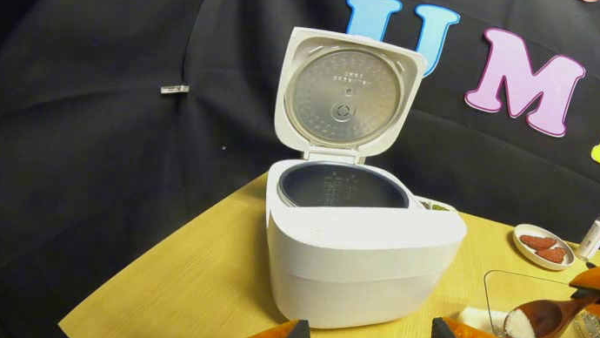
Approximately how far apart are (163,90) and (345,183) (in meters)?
0.670

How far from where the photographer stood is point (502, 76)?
593 mm

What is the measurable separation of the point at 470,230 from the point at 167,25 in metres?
1.102

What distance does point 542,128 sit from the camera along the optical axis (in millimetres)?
580

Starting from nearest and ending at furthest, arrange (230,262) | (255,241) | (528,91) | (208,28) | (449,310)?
(449,310) → (230,262) → (255,241) → (528,91) → (208,28)

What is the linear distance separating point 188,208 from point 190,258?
59.4cm

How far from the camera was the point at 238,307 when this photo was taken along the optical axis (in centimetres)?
34.3

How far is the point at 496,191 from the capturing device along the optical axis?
68.2 cm

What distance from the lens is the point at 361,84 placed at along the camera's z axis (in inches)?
17.55

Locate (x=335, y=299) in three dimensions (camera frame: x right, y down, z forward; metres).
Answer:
(0.033, 0.160, 0.272)

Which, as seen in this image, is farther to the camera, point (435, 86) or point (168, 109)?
point (168, 109)

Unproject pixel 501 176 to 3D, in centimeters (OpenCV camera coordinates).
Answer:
(58.7, 1.0, 66.6)

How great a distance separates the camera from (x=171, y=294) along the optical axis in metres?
0.346

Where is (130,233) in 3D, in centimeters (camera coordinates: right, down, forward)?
(-57.7, 20.8, 77.5)

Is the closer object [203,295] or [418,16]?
[203,295]

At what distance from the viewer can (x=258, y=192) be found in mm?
692

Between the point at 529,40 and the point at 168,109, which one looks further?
the point at 168,109

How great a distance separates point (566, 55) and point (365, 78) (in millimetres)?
702

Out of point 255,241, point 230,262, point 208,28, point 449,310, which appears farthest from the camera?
point 208,28

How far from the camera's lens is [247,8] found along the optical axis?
2.509 feet

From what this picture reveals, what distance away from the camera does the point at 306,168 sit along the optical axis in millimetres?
486

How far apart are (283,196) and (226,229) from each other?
212 mm

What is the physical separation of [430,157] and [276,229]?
0.625 m
